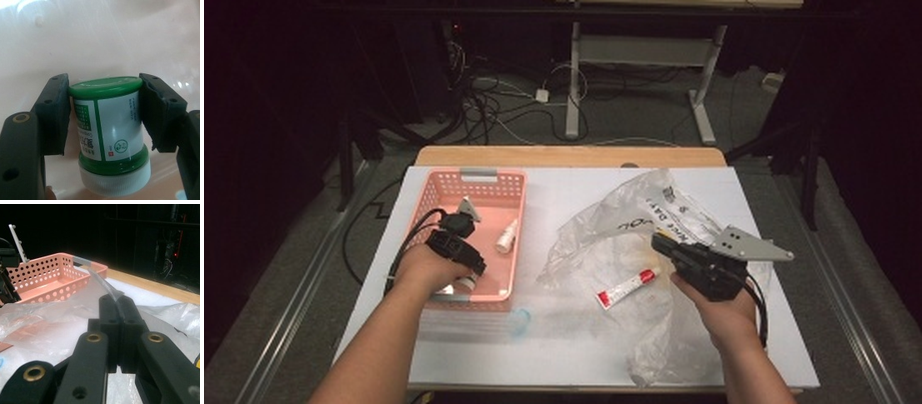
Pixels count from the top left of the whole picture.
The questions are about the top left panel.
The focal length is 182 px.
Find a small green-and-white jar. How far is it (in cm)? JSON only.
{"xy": [111, 128], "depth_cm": 8.9}
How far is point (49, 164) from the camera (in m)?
0.123
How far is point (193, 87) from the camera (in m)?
0.126
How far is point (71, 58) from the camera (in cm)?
11.2
